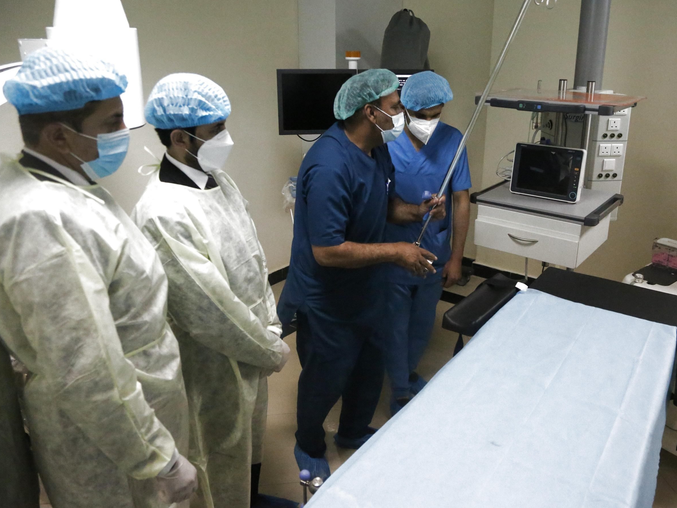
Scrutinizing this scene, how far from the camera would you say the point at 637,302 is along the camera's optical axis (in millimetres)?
1633

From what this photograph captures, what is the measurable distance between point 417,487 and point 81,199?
0.82m

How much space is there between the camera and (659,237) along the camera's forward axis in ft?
8.89

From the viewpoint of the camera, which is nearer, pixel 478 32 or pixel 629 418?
pixel 629 418

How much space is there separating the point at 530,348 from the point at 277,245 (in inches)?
94.1

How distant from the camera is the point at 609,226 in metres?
2.98

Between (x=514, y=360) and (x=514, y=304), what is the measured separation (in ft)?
0.98

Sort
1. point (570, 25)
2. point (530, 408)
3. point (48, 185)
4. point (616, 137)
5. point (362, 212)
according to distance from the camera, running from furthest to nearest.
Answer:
point (570, 25), point (616, 137), point (362, 212), point (530, 408), point (48, 185)

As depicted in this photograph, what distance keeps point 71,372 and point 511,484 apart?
818 millimetres

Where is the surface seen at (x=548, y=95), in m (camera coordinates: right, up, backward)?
(0.82, 0.62, -2.15)

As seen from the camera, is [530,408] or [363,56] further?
[363,56]

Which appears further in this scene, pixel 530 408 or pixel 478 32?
pixel 478 32

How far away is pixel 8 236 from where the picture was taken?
0.95m

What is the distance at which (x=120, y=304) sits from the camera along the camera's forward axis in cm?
109

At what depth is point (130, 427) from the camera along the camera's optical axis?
1.06 m

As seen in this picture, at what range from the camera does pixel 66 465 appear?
1.11 metres

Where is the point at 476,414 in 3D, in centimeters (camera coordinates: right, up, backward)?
(29, -34, -116)

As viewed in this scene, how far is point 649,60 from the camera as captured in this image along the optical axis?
2652 millimetres

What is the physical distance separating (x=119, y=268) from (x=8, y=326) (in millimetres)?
219

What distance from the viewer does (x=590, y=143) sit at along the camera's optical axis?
2240mm

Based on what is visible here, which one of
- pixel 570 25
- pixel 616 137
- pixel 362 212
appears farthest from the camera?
pixel 570 25

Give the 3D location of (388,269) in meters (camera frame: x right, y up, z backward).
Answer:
(0.20, -0.07, -2.25)

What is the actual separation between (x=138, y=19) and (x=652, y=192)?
2632mm
